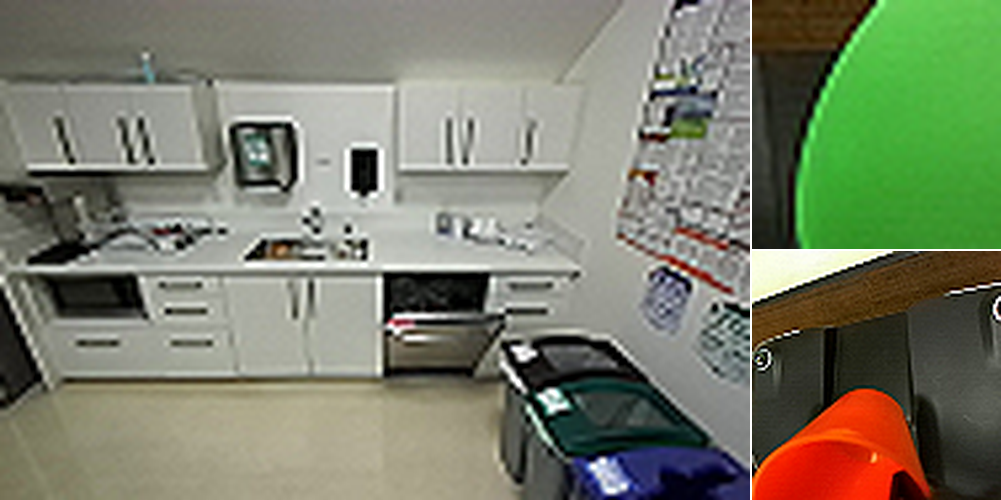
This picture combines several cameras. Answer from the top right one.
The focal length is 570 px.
Please determine whether point (873, 165) is closer to the camera than point (998, 221).
no
Please estimate how far point (860, 40) lies from point (829, 221). Report lengths in centimetres. Tell me briefly.
I'd say 5 cm.
Tell me how far into the scene point (829, 221) sits, measured from the camera. Report lengths in centimetres. Tell me briefly.
The depth is 14 cm.
distance from camera to point (848, 227) in centimetres? Tell me briefly.
I'd estimate 14 cm.
From the viewpoint of this shot, is point (860, 40) under 30 cm away?
yes
Say the depth of point (842, 214). Report lengths in centimetres. Tell me briefly.
Point (842, 214) sits about 14 cm away.
